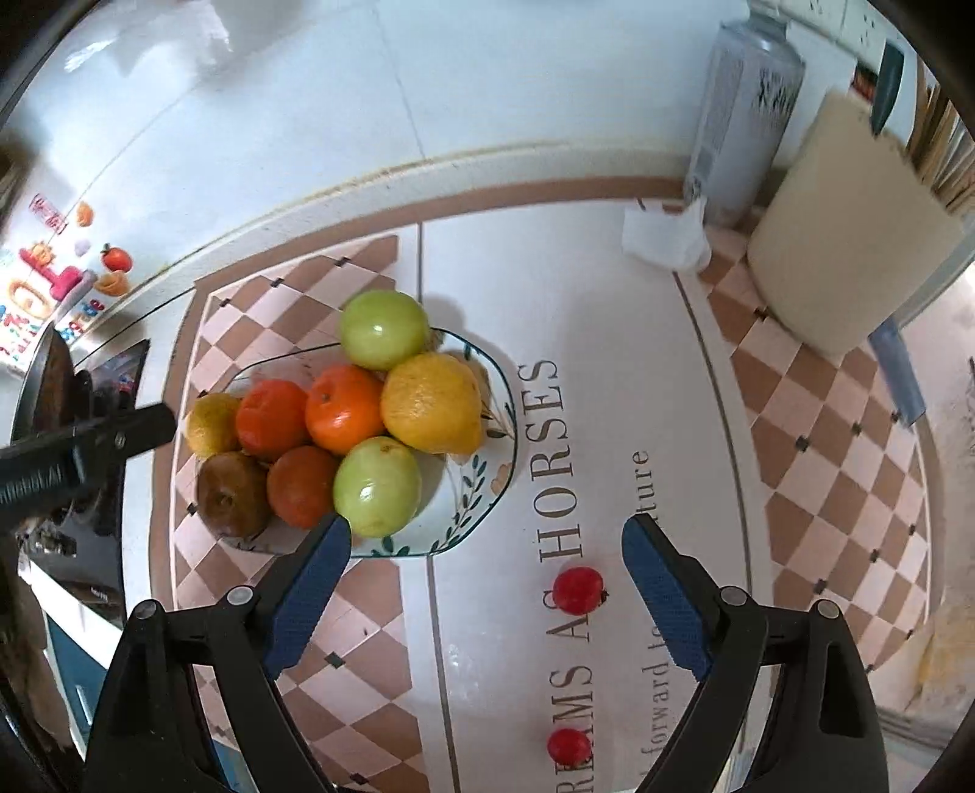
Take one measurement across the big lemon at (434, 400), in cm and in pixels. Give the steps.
Physical size ~ 5.9 cm
Edge pixels: (427, 453), (441, 353)
Size in the image = sqrt((441 - 427)**2 + (453 - 353)**2) = 101 px
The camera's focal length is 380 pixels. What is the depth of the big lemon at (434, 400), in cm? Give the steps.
Distance from the camera = focal length * physical size / size in the image = 380 * 5.9 / 101 = 22.2 cm
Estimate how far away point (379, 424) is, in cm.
23.2
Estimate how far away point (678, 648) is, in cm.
6.8
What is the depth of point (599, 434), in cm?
25.1
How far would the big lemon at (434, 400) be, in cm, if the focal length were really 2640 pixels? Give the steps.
Distance from the camera = focal length * physical size / size in the image = 2640 * 5.9 / 101 = 154.2 cm
